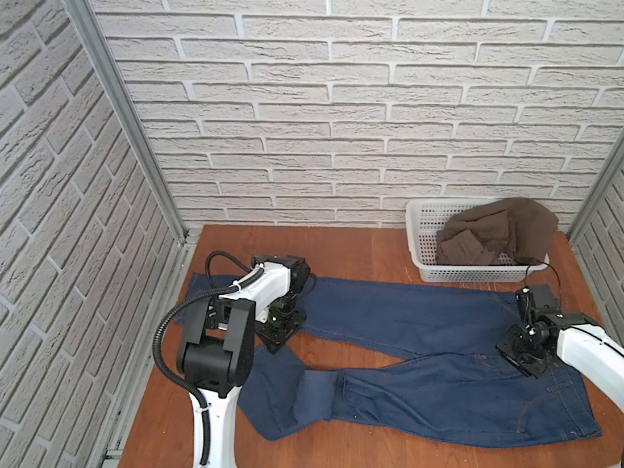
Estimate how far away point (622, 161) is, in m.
1.052
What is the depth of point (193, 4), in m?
0.806
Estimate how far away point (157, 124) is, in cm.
101.3
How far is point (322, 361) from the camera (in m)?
0.988
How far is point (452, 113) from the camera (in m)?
1.002
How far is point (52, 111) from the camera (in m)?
0.738
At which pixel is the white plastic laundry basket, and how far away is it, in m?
(425, 218), 1.231 m
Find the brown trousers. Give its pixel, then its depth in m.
(508, 230), 1.130 m
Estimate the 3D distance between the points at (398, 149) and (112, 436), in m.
0.953
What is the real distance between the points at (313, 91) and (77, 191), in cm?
53.6
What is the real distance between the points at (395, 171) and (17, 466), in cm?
99.8
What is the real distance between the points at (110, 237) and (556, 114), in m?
1.085
